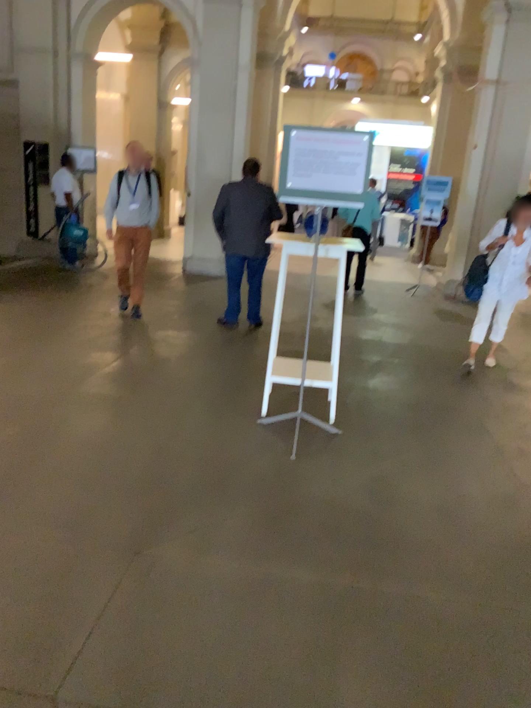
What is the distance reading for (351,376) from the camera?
4.90 metres

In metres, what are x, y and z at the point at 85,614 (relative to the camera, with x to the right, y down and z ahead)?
(-0.63, 0.92, 2.05)

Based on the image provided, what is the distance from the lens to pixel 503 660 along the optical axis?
6.59ft

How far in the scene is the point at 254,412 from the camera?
13.1 ft

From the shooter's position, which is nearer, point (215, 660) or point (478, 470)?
point (215, 660)

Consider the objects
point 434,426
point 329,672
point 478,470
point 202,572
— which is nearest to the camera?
point 329,672

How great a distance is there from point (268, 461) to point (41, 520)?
123 cm

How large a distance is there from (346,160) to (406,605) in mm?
2232

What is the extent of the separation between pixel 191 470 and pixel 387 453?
1200mm

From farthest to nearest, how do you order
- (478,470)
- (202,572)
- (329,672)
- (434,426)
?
(434,426), (478,470), (202,572), (329,672)

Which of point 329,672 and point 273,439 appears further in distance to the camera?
point 273,439

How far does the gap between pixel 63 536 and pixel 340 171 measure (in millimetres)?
2285

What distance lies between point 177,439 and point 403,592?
1.63m

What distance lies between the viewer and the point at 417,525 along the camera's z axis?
2.77 meters

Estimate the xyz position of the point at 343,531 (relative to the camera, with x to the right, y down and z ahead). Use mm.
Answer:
(348, 818, 2674)

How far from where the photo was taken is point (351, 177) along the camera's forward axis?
126 inches

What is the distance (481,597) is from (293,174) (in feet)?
7.46

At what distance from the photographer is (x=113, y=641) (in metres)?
1.94

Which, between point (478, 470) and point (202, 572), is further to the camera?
point (478, 470)

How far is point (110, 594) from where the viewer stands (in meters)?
2.15

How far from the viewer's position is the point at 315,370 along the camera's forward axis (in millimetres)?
4129

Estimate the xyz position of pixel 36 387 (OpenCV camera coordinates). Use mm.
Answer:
(-1588, 243, 4031)

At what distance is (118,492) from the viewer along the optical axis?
2832 mm
